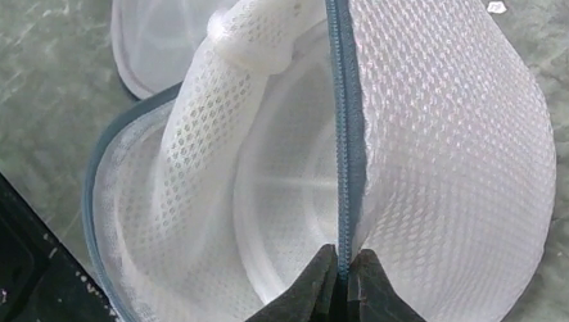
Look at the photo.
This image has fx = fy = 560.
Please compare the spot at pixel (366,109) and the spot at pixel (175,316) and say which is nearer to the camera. the spot at pixel (366,109)
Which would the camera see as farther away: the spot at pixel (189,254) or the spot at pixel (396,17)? the spot at pixel (189,254)
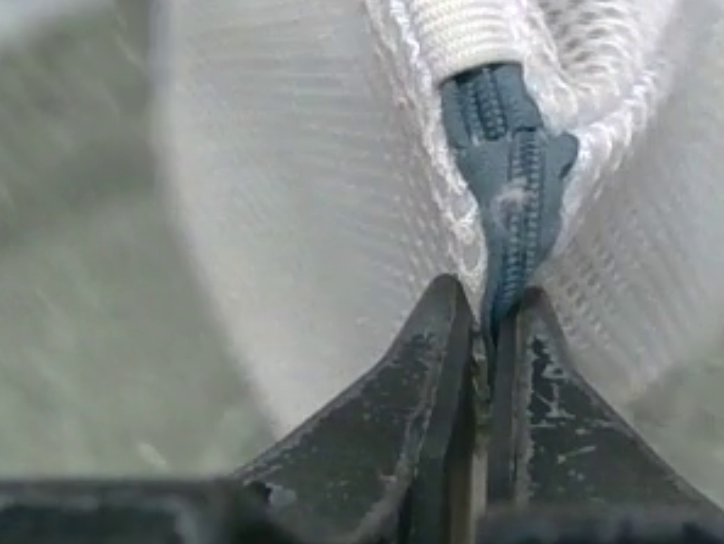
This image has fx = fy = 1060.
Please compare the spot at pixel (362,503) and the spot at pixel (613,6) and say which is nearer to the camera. the spot at pixel (362,503)
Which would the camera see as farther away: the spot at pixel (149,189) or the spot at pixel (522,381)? the spot at pixel (149,189)
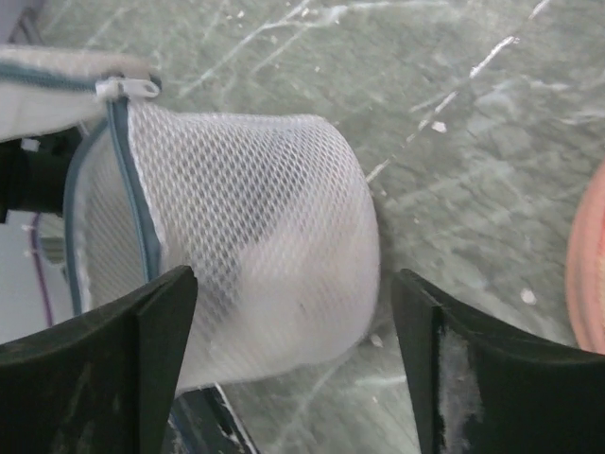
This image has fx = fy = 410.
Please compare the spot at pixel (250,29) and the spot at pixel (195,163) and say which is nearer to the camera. the spot at pixel (195,163)
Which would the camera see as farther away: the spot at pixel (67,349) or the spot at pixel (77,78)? the spot at pixel (77,78)
